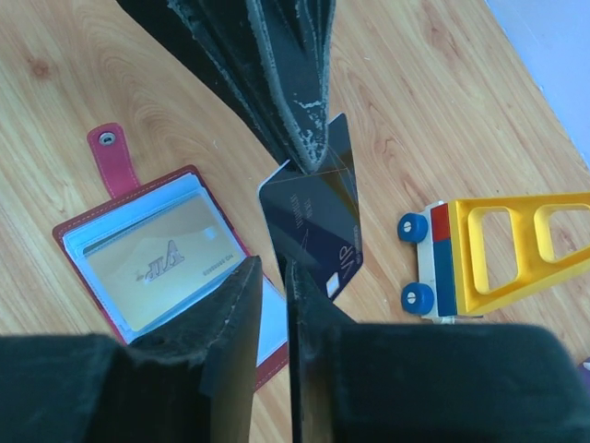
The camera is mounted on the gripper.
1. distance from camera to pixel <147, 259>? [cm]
25.0 cm.
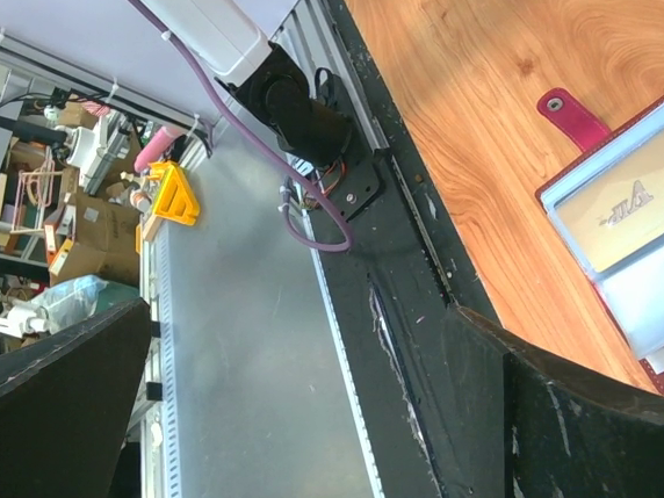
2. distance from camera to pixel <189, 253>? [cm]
81.1 cm.
